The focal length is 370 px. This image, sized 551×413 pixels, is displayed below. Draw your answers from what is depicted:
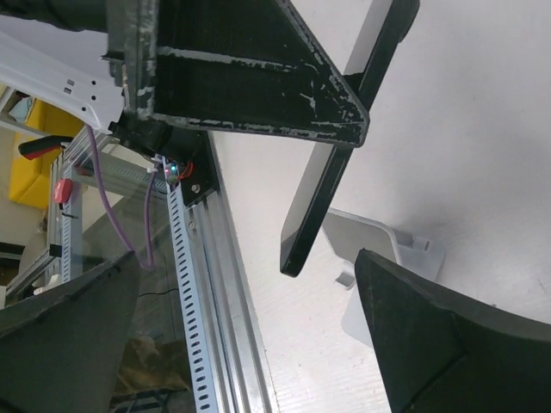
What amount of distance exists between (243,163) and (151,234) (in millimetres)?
235

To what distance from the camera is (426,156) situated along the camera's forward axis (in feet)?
1.217

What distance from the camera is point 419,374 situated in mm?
95

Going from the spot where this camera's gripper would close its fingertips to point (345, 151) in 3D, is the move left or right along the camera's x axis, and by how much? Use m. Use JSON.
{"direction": "right", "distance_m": 0.039}

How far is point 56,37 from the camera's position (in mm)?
394

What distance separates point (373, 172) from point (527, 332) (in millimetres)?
346

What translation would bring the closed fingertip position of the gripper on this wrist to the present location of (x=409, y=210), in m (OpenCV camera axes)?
(0.139, -0.015, 0.218)

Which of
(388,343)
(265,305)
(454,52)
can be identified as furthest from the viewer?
(265,305)

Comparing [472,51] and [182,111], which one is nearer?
[182,111]

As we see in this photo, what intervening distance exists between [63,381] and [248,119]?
0.318ft

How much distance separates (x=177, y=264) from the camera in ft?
1.834

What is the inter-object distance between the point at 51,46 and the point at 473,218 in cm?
46.6

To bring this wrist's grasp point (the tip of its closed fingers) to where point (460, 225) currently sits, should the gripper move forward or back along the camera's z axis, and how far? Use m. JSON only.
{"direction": "forward", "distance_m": 0.188}

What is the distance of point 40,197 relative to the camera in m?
2.454

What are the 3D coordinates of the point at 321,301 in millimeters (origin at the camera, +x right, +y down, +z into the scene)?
(48, 101, 397)

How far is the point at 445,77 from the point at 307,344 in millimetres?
306

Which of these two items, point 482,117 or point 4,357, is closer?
point 4,357

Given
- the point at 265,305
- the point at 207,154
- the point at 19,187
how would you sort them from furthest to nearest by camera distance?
the point at 19,187, the point at 207,154, the point at 265,305

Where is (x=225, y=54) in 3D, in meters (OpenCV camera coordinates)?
(-0.017, -0.051, 0.124)

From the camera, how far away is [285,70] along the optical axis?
13.1cm

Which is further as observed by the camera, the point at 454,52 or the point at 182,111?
the point at 454,52

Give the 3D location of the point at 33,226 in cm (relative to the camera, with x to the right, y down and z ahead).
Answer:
(-171.7, 14.3, 251.3)

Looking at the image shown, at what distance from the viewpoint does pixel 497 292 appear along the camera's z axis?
308 mm

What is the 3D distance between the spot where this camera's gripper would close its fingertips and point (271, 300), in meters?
0.301

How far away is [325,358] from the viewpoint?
0.379 metres

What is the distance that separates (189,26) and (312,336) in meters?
0.344

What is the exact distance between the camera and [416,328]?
0.316 ft
